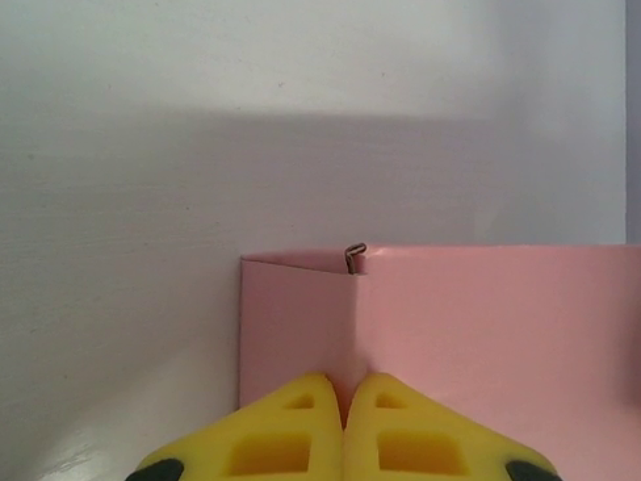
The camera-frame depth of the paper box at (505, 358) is 5.0 in.
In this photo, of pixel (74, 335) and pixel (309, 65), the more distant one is pixel (309, 65).
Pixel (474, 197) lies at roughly 9.4 in from the camera.
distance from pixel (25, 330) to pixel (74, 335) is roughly 0.3 in
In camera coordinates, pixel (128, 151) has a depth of 4.0 in.
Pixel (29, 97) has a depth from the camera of 3.4 in.
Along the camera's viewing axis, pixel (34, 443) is 3.6 in out.
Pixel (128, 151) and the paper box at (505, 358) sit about 3.9 in from each other.
